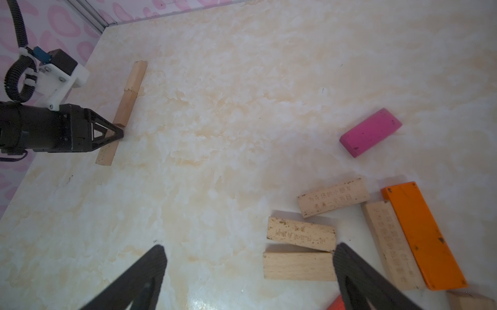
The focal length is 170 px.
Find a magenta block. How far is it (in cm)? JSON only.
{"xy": [380, 125], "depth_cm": 20.8}
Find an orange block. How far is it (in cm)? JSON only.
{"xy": [440, 271], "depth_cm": 15.7}
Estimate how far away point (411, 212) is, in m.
0.176
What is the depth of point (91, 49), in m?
0.560
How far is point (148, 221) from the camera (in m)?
0.280
